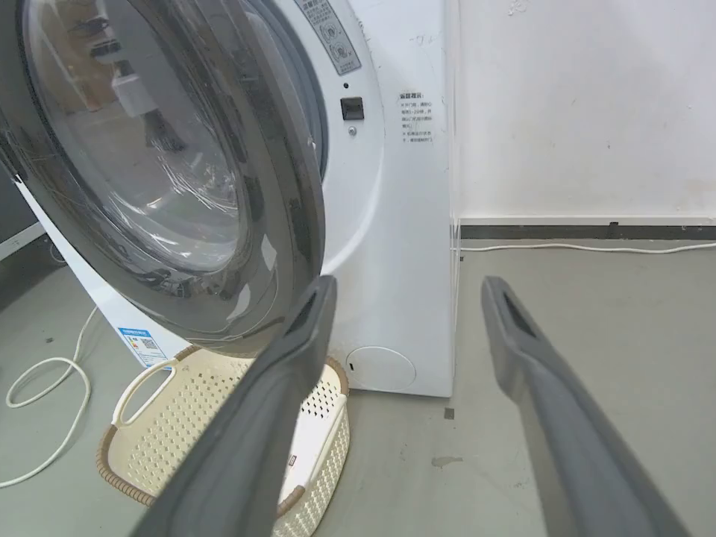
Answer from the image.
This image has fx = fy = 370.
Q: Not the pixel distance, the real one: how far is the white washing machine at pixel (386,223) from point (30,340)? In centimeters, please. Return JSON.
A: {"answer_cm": 103.1}
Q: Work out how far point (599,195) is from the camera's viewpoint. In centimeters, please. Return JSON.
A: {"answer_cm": 82.1}
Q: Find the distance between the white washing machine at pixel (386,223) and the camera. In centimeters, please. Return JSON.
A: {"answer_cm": 41.5}
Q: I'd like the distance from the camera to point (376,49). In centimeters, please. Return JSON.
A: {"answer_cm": 31.6}
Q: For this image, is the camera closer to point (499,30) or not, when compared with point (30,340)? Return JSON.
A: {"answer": true}
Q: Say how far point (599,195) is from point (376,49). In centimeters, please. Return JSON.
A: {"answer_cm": 76.0}
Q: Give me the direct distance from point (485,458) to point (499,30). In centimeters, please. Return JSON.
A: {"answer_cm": 79.4}
